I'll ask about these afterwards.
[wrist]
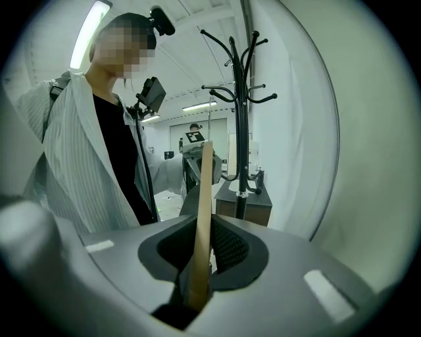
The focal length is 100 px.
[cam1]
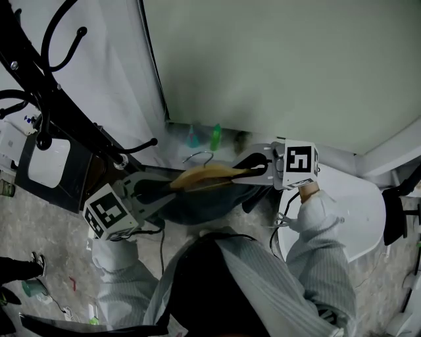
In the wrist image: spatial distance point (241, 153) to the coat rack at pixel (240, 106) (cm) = 18
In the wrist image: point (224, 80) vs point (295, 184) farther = point (224, 80)
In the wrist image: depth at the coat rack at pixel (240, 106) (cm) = 33
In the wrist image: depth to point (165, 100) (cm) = 289
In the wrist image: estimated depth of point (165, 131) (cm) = 479
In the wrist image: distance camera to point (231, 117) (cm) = 415
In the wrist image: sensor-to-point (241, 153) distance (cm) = 37
